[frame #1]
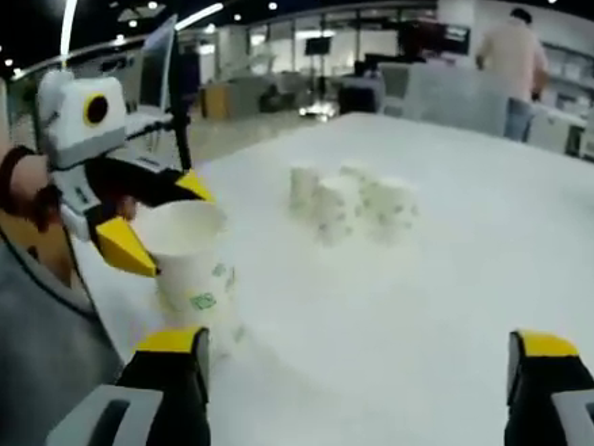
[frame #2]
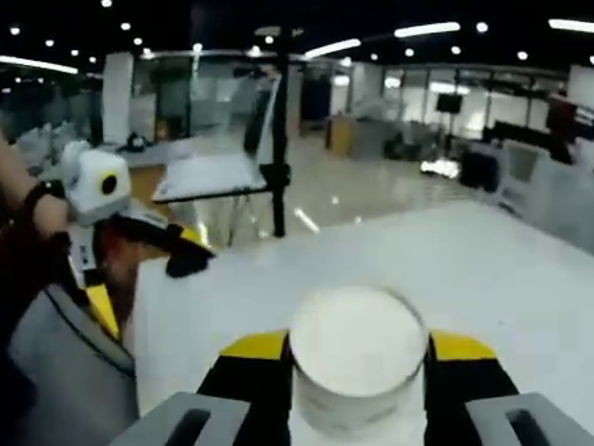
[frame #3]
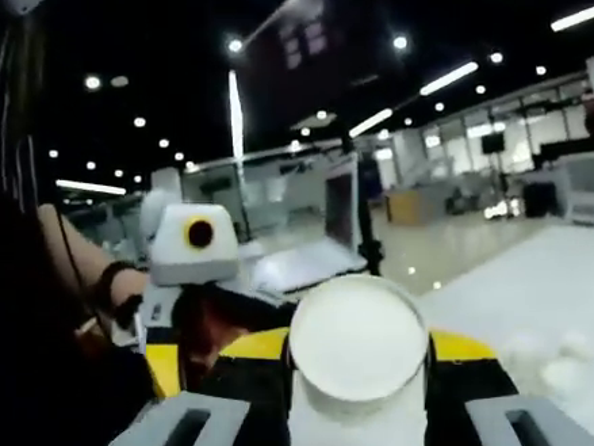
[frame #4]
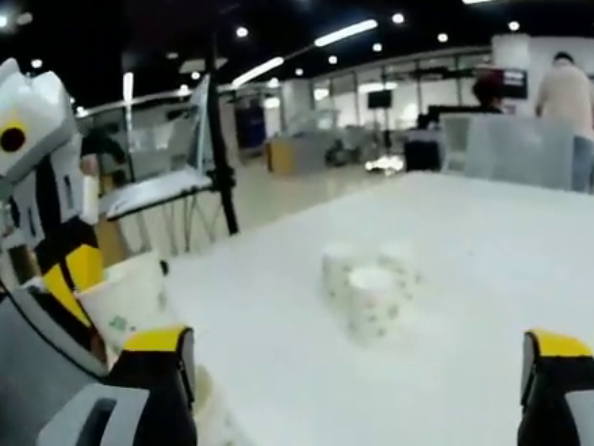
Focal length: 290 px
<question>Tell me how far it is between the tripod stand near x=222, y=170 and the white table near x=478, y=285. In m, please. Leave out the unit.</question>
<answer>0.70</answer>
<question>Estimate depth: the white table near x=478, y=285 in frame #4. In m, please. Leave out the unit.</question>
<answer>0.36</answer>
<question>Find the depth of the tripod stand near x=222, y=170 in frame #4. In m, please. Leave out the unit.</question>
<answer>0.80</answer>
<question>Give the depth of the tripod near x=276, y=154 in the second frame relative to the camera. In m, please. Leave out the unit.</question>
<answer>0.79</answer>
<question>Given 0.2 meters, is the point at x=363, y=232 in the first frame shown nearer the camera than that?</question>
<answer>No</answer>
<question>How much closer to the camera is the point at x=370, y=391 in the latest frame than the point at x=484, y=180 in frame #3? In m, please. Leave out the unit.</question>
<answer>4.17</answer>
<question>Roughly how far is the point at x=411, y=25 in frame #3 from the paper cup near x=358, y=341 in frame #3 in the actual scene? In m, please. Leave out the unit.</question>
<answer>3.80</answer>
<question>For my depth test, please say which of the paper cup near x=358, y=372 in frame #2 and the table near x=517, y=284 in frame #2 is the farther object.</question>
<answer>table</answer>
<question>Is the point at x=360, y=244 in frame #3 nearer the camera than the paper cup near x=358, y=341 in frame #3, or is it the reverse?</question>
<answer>paper cup near x=358, y=341 in frame #3</answer>
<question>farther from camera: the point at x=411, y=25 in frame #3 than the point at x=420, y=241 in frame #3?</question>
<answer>No</answer>
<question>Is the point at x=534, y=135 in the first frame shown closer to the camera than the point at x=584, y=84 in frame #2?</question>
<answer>Yes</answer>
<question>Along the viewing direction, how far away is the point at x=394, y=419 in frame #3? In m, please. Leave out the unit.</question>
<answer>0.32</answer>
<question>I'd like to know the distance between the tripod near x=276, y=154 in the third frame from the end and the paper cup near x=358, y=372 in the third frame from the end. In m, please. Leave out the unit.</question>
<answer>0.75</answer>
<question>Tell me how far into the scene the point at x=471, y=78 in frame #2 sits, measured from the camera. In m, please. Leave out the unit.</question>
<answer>4.24</answer>
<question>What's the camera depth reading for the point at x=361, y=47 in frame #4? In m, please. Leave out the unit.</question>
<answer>4.97</answer>
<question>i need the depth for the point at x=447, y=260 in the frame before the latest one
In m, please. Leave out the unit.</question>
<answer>2.98</answer>
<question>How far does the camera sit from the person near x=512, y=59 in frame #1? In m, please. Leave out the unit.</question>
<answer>1.45</answer>
